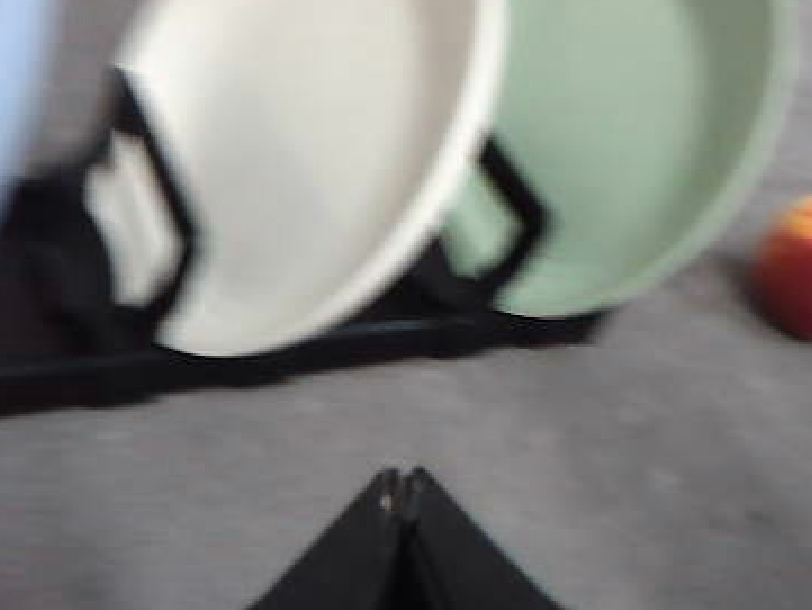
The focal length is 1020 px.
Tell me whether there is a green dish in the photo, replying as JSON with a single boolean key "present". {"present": true}
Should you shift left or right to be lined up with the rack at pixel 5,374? left
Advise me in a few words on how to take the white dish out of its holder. Grip the rim and lift straight up
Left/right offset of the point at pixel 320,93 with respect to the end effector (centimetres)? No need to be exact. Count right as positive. -3
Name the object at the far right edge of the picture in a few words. A red and yellow fruit, probably an apple or peach
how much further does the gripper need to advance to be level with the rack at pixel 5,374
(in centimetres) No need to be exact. 21
